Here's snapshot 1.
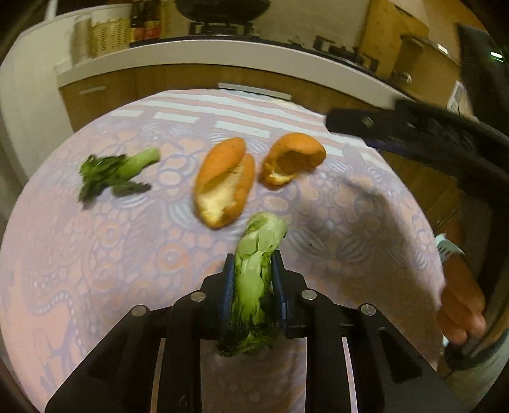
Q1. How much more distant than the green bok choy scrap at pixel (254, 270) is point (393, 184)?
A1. Approx. 12.0 cm

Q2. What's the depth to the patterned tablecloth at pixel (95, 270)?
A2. Approx. 10.7 cm

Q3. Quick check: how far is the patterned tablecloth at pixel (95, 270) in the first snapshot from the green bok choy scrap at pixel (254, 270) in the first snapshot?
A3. Approx. 12.1 cm

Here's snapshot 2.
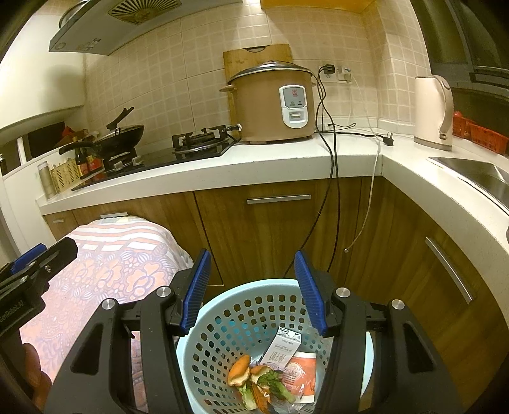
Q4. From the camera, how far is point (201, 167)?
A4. Approx. 41.5 cm

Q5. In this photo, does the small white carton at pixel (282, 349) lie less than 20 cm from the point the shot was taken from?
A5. No

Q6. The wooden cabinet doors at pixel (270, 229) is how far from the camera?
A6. Approx. 48.6 cm

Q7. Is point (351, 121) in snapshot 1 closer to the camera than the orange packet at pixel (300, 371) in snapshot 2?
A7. Yes

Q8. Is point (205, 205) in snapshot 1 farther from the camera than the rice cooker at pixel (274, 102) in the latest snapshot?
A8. No

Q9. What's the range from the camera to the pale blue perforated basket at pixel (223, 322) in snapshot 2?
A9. Approx. 30.2 cm

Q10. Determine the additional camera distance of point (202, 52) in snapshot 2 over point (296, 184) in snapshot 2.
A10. Approx. 31.9 cm

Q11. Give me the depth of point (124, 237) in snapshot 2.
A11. Approx. 39.1 cm

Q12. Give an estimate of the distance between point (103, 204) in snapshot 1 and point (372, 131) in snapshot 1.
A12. Approx. 21.7 cm

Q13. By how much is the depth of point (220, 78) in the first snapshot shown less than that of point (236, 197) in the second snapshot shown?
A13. 13.3 cm

